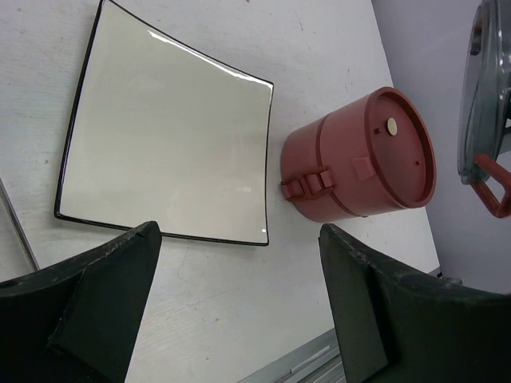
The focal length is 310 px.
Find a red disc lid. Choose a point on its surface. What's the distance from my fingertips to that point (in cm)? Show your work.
Where the fingertips would meet: at (238, 229), depth ~ 14.9 cm
Red disc lid: at (402, 155), depth ~ 36.9 cm
Ahead = object depth - fingertip depth = 36.9 - 14.9 = 22.0 cm
Right of the fingertips ~ 18.6 cm
Down from the fingertips ~ -6.2 cm
Distance = sqrt(ahead**2 + right**2 + down**2) = sqrt(22.0**2 + 18.6**2 + (-6.2)**2) = 29.5 cm
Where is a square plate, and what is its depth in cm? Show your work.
Pixel: (165, 148)
Opposite edges: (73, 107), (267, 139)
Apparent size = sqrt((267 - 73)**2 + (139 - 107)**2) = 197 px
Actual size ~ 21.6 cm
Distance from the camera = focal length * actual size / apparent size = 310 * 21.6 / 197 = 34.0 cm
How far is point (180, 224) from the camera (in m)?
0.314
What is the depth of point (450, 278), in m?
0.684
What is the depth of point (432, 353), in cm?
6.1
